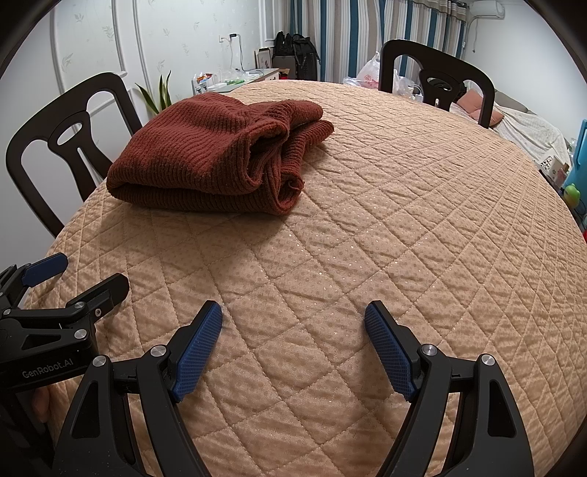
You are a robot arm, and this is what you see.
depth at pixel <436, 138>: 27.8 cm
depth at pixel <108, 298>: 10.0 cm
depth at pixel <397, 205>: 17.6 cm
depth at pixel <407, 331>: 8.5 cm
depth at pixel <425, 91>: 45.5 cm
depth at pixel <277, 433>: 8.1 cm
